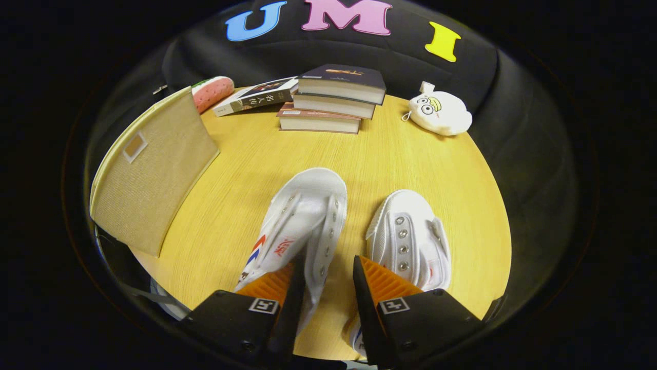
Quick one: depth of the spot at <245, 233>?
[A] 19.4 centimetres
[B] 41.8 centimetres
A
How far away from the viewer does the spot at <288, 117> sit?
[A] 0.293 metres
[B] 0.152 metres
A
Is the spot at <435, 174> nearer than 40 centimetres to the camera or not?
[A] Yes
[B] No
A
